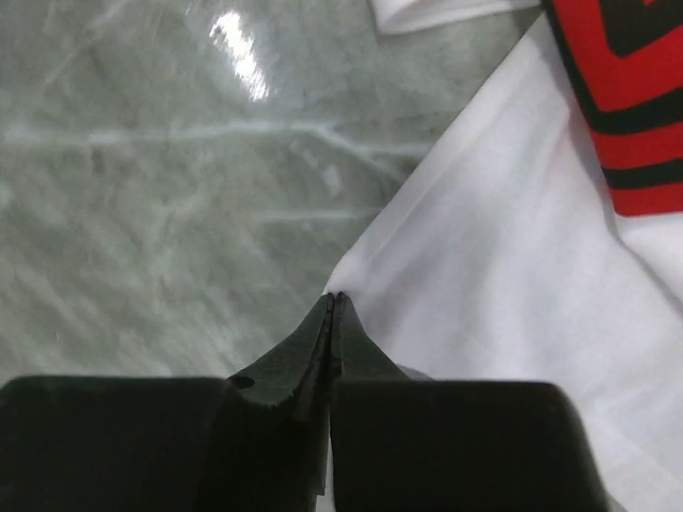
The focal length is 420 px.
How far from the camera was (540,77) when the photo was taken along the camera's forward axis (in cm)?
11.6

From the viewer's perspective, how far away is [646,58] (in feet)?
0.293

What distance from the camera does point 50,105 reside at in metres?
0.132

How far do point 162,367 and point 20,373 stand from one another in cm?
7.0

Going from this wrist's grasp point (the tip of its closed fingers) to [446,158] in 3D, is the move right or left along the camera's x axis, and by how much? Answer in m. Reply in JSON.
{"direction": "right", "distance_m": 0.035}

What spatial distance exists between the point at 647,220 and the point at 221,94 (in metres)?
0.135

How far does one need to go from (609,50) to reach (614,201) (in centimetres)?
4.5

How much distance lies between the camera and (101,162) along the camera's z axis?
0.458 ft

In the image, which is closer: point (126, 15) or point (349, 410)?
point (349, 410)

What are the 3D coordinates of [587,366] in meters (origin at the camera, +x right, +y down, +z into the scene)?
(0.089, 0.042, 0.156)

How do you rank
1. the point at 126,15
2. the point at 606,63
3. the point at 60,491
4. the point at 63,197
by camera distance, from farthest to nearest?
the point at 63,197 > the point at 126,15 > the point at 606,63 > the point at 60,491

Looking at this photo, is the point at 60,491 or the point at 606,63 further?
the point at 606,63

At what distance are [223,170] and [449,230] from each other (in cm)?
7.7

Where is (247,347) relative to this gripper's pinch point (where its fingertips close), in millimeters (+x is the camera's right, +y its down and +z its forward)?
(-36, 19, 20)

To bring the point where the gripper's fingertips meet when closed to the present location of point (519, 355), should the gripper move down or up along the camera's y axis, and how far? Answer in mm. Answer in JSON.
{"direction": "down", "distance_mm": 20}

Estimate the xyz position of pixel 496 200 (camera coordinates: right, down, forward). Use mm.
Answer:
(46, -17, 131)

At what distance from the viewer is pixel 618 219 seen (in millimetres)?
130

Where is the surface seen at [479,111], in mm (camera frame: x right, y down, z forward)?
(38, -41, 121)

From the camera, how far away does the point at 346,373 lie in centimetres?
8.0

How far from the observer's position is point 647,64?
0.090 m

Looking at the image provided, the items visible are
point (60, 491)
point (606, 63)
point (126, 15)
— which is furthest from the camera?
point (126, 15)

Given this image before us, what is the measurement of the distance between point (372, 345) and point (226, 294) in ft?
0.264

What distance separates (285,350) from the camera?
9.4cm

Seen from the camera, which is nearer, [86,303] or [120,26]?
[120,26]

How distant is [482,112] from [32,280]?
6.95 inches

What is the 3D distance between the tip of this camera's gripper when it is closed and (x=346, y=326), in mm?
39

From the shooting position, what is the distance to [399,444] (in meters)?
0.031
